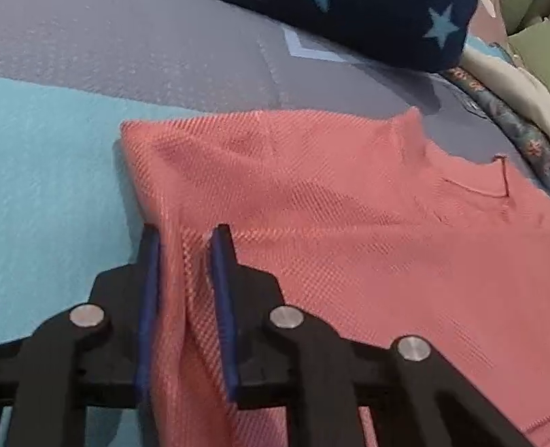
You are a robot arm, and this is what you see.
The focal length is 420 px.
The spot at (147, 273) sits 9.5 centimetres from the camera.
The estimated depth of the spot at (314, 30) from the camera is 26.1 centimetres.
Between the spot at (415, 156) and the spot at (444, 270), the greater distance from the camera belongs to the spot at (415, 156).
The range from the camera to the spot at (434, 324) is 16.1 centimetres.
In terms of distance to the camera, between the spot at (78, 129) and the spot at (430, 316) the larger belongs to the spot at (430, 316).
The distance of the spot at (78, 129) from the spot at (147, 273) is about 6.7 centimetres.
